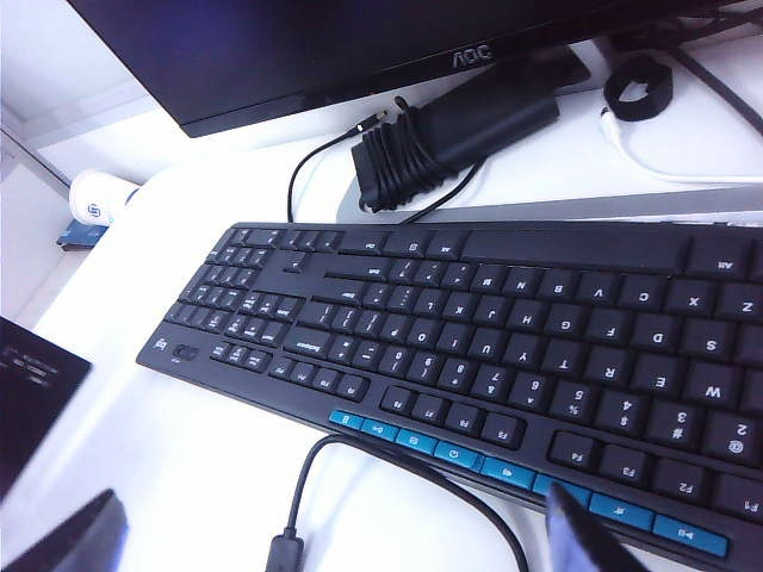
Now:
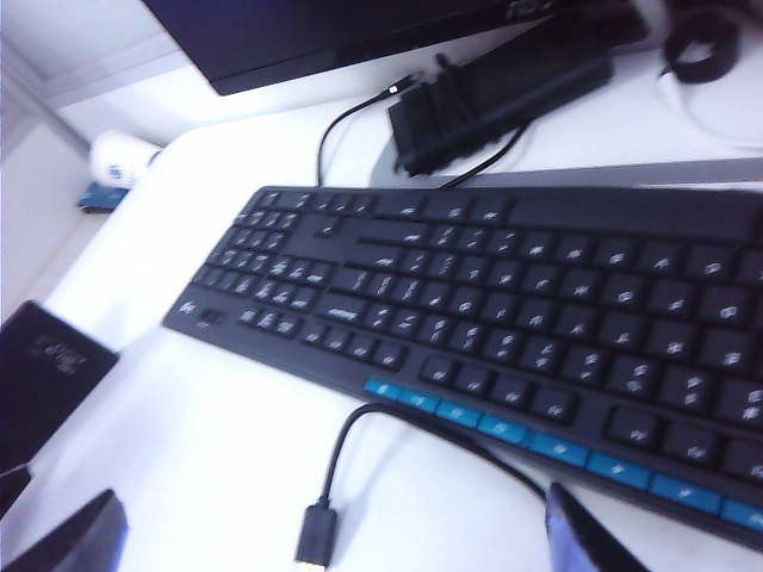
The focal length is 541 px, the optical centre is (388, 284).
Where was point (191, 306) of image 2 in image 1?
[164, 343]
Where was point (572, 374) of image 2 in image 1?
[519, 400]
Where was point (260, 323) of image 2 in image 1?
[230, 358]
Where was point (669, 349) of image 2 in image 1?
[606, 374]
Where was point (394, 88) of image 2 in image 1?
[359, 127]
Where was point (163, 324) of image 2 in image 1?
[138, 361]
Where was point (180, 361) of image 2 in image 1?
[154, 398]
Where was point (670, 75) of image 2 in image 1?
[610, 114]
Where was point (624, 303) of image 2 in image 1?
[565, 331]
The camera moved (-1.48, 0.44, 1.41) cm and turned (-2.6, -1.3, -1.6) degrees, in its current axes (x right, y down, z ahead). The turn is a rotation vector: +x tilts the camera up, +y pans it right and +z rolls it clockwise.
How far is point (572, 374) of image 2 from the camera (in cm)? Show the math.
Same point in image 1: (519, 400)
Lens distortion: small
With the camera's turn undone = (519, 400) rotated by (2.6, 1.3, 1.6) degrees = (528, 379)
Parallax in x = 528 - 572 = -44 px
Pixels from centre = 528 - 388 = 140 px
Depth = (focal length × move right - pixels from centre × move ahead) / parallax = (541 × (-1.48) - 140 × 1.41) / (-44) = (-800.68 - 197.4) / (-44) = -998.08 / (-44) = 22.7 cm
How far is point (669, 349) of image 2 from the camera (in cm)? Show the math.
Same point in image 1: (606, 374)
Lens distortion: small
With the camera's turn undone = (606, 374) rotated by (2.6, 1.3, 1.6) degrees = (617, 356)
Parallax in x = 617 - 669 = -52 px
Pixels from centre = 617 - 388 = 229 px
Depth = (focal length × move right - pixels from centre × move ahead) / parallax = (541 × (-1.48) - 229 × 1.41) / (-52) = (-800.68 - 322.89) / (-52) = -1123.57 / (-52) = 21.6 cm
